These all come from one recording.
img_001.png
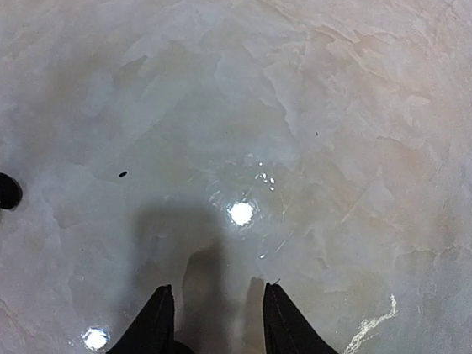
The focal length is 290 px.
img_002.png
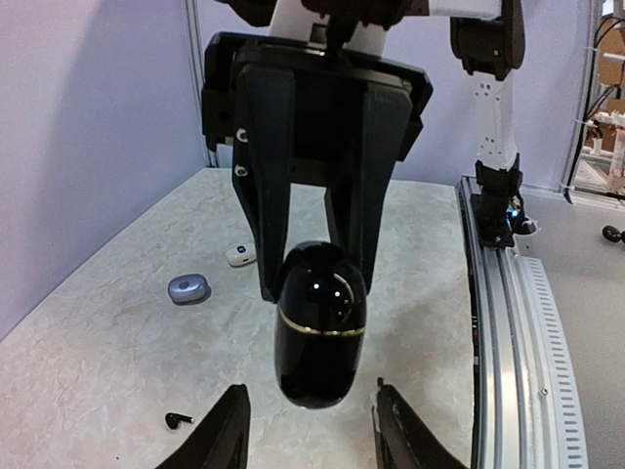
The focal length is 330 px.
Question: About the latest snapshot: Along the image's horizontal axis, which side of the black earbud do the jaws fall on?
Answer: right

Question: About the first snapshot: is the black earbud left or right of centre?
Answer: left

